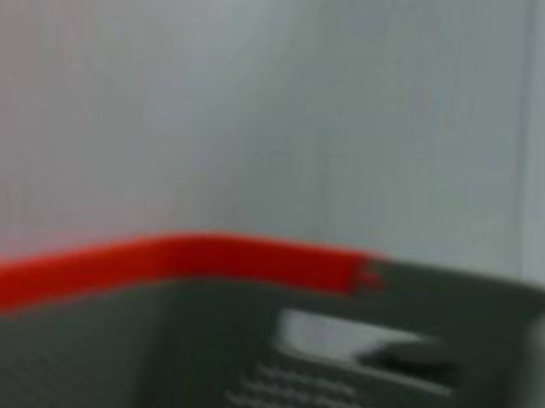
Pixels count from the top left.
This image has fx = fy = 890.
Does the point at (446, 255) fall at a range of less than 100 centimeters from the camera?

Yes

Of the point at (456, 161) and the point at (69, 72), which is a longer way from the camera?

The point at (456, 161)

nearer the camera? the point at (374, 240) or the point at (138, 103)

The point at (138, 103)

Report the depth value at the point at (347, 297).

46.8 centimeters

Quick check: how far is the point at (446, 255) from the point at (374, 240)?

12.7 centimeters

Would you say the point at (100, 382) lies more than 20 centimeters from where the camera is?

Yes

Calculate the distance from the point at (347, 297) to the point at (69, 72).

18.2 centimeters

